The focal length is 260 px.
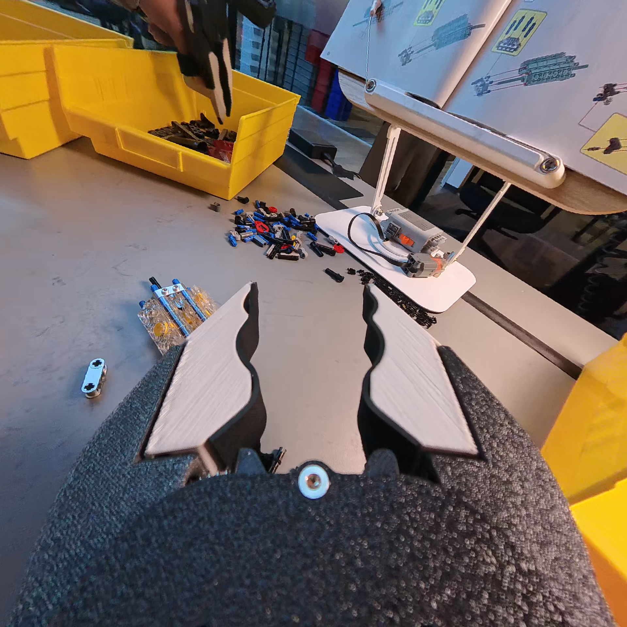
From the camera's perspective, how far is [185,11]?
1.104 ft

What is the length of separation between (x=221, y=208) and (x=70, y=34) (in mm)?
400

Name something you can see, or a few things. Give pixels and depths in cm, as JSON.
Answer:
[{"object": "white stand", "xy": [437, 292], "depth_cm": 34.2}, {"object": "grey battery box", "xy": [410, 231], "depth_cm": 36.3}, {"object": "grey table", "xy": [85, 237], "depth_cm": 24.5}, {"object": "booklet", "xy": [475, 61], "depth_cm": 23.5}, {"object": "small silver connector", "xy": [94, 377], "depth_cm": 16.0}]

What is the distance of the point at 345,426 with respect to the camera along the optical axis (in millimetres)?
190

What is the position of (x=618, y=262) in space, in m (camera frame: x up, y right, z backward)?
(0.278, 1.656, -1.429)

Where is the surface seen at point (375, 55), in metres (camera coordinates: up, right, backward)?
(0.278, 0.067, -0.283)

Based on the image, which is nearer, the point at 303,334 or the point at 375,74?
the point at 303,334

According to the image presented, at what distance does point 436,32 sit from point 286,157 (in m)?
0.352

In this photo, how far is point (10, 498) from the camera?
12.3 centimetres

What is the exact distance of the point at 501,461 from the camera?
5.9 centimetres

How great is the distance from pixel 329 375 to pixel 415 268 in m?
0.205

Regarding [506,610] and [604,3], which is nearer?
[506,610]

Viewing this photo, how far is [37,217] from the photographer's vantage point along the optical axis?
246 mm

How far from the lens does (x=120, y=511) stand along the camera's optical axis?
51 mm

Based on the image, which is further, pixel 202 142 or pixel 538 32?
pixel 202 142

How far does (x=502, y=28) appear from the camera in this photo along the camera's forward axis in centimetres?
22.3

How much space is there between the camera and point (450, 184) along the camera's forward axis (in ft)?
10.966

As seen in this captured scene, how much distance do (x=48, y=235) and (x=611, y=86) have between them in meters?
0.470
